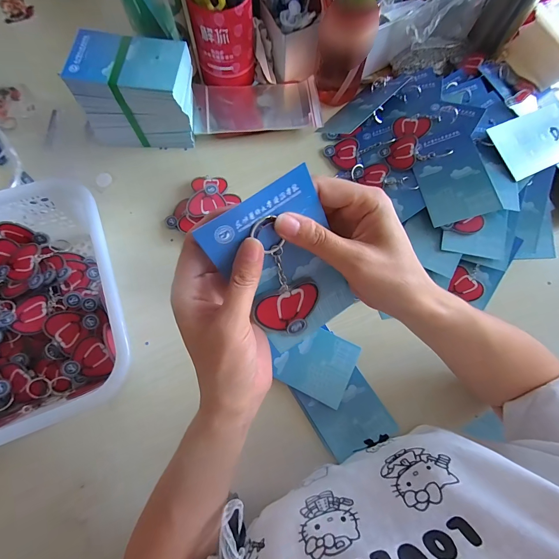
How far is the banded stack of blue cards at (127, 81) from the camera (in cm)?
42.6
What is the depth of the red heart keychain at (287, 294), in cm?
21.7
